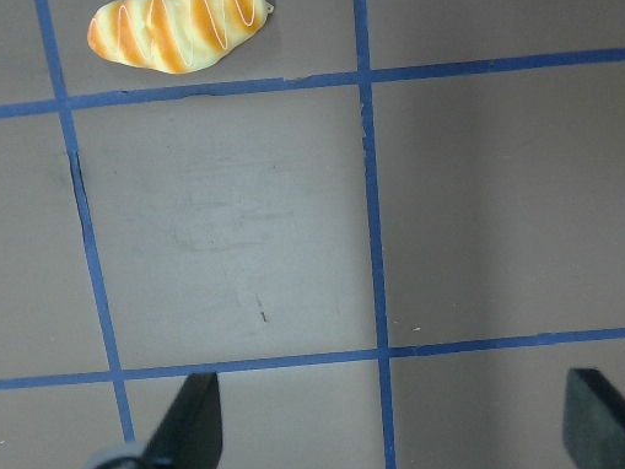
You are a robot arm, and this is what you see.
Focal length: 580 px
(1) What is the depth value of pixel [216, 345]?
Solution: 0.520m.
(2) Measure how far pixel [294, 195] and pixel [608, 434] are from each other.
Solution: 0.381m.
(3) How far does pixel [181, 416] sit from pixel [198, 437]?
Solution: 0.006m.
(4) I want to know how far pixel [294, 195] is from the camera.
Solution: 0.481m.
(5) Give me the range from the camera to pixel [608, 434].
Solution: 0.116m.
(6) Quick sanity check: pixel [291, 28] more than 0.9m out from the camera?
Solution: No.
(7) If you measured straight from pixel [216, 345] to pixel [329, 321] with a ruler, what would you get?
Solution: 0.104m.
